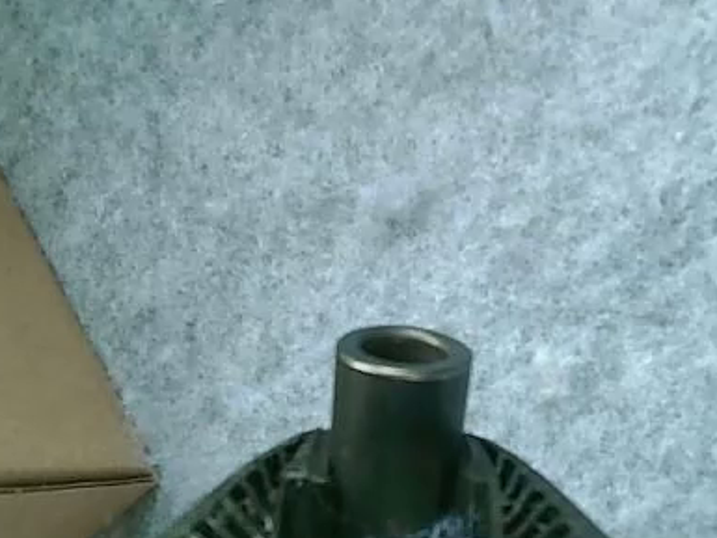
[request] Can you tell how far the black sleeve seen at (393,417) is from the camera?
[reply] It's 10.5 cm away.
[request] Distance, the spot at pixel (714,509) to the black sleeve seen at (393,417)?
[reply] They're about 6.6 cm apart.
[request] From the camera's point of view, which is nearer: the spot at pixel (112,161) or the spot at pixel (714,509)?
[reply] The spot at pixel (714,509), by the look of it.
[request] Find the depth of the spot at pixel (257,412).
[reply] It's roughly 18.0 cm from the lens.
[request] What's the distance between the spot at pixel (654,473) and the spot at pixel (112,161)?
[reply] Roughly 14.5 cm in a straight line.
[request] Tell me the distance from the camera to the spot at pixel (293,369).
[reply] Depth: 17.8 cm.
[request] what is distance of the spot at pixel (228,207) to the camera
[reply] Close to 19.3 cm.
[request] The spot at pixel (662,378) is less than 21 cm from camera, true? (Y/N)
[reply] Y
